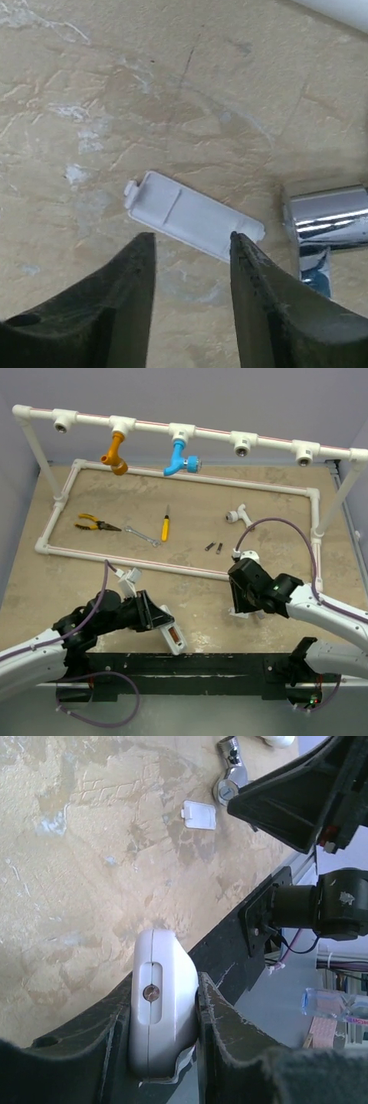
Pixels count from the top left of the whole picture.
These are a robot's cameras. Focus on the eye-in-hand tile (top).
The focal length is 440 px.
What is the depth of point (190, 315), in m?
0.207
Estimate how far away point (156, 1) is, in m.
0.163
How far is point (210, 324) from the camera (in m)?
0.208
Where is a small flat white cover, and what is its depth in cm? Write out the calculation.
Location: (196, 215)
Edges: (180, 241), (203, 194)
Apparent span = √((203 - 180)² + (241 - 194)²) = 52 px
Real span ≈ 2.4 cm
Distance from the camera = focal length × real span / apparent span = 440 × 2.4 / 52 = 20.3 cm
